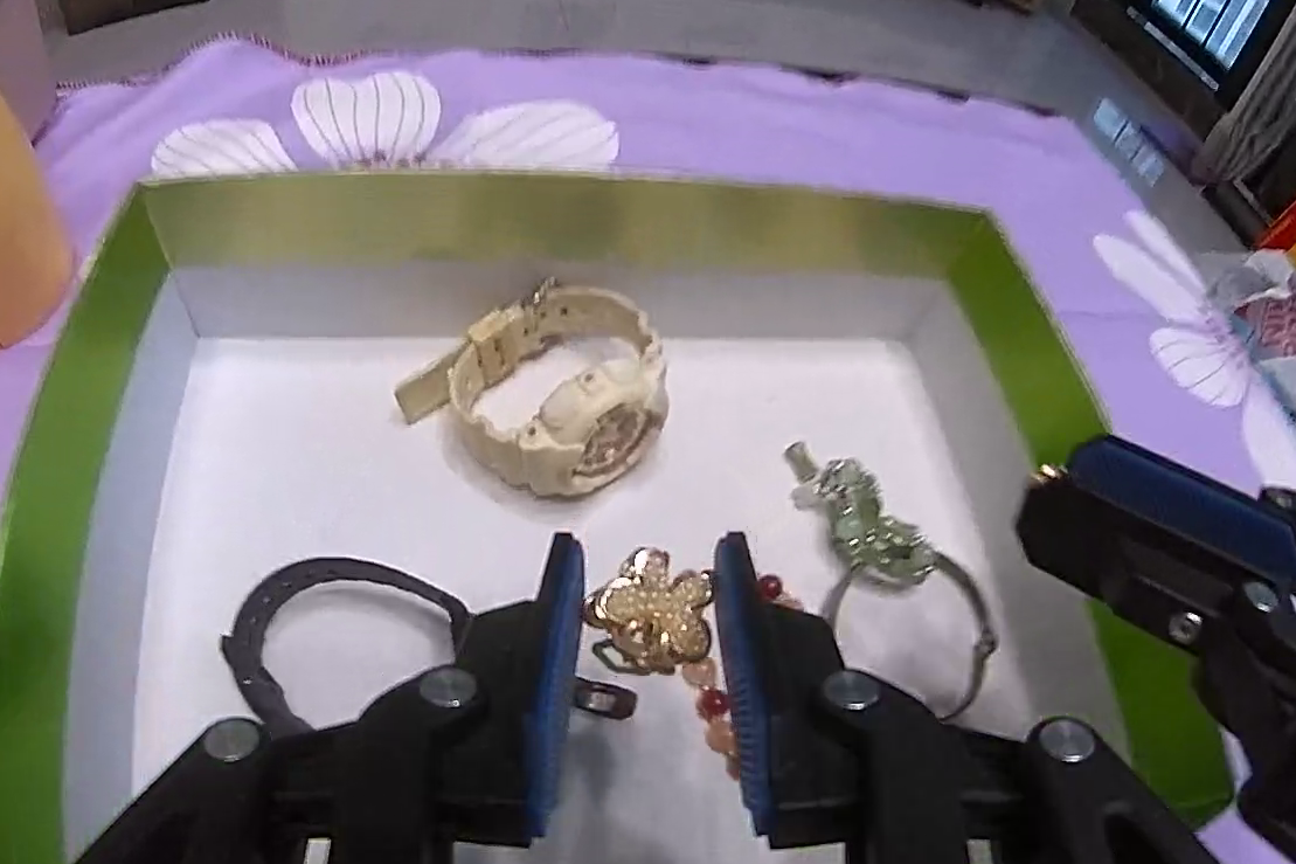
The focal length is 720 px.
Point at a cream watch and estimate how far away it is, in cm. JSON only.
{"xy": [589, 433], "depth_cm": 18.6}
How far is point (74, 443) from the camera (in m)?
0.133
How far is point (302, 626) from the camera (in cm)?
17.1
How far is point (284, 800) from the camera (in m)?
0.062
